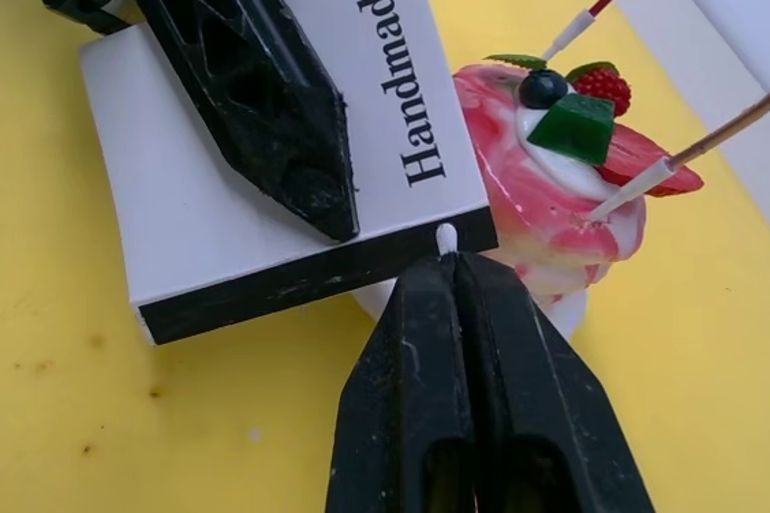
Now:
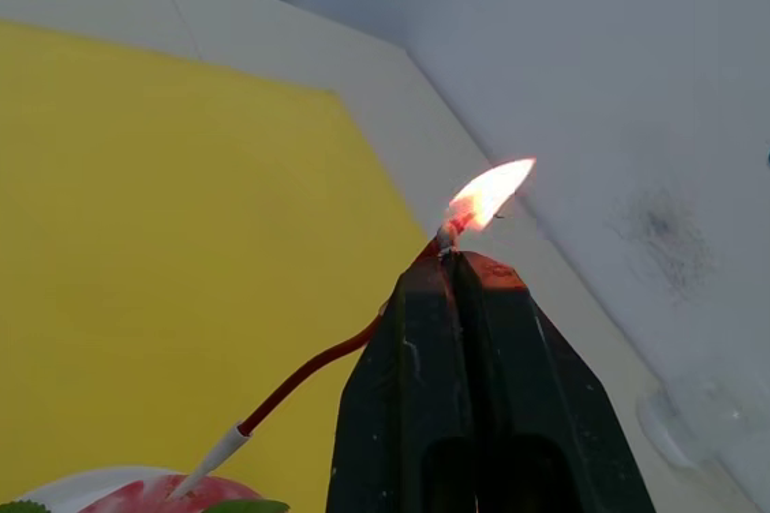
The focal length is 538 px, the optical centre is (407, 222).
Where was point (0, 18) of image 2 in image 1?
out of view
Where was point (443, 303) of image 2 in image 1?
on the gripper
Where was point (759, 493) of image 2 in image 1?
out of view
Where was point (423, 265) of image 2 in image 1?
on the gripper
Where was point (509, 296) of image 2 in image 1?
on the gripper
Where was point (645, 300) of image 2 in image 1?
out of view
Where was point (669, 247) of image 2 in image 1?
out of view
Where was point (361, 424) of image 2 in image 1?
on the gripper
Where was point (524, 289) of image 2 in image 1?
on the gripper
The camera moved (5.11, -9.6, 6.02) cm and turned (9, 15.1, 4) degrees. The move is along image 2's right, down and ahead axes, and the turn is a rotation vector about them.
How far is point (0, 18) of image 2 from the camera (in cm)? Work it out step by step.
In image 1: out of view, so can't triangulate
Estimated depth ≈ 31.9 cm
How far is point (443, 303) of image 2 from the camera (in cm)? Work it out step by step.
In image 1: it moves with the camera, so can't triangulate
Estimated depth ≈ 7.5 cm
